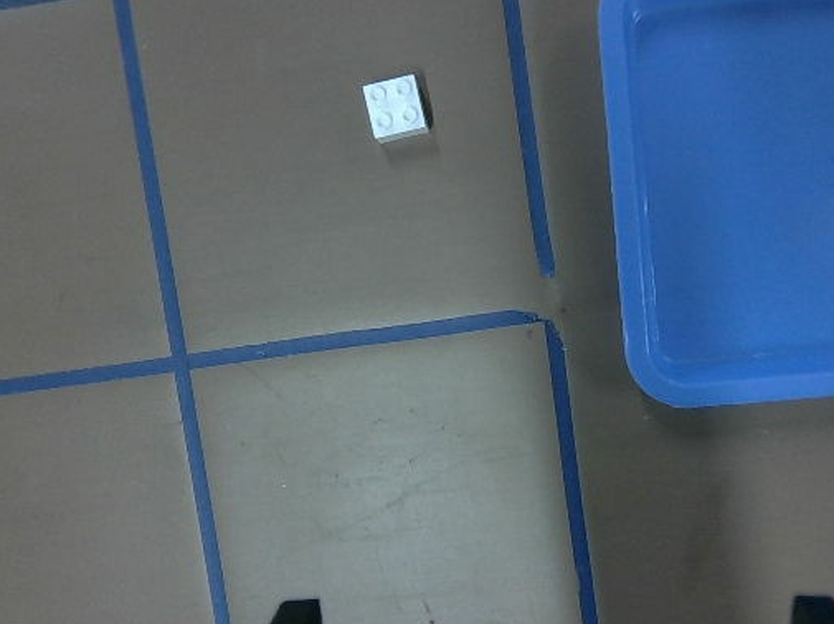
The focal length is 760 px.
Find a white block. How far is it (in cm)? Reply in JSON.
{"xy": [392, 101], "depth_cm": 47.2}
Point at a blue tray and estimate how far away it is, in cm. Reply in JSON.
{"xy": [815, 93], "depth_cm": 47.1}
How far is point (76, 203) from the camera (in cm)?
48.9
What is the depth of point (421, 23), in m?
0.476
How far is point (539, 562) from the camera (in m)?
0.499
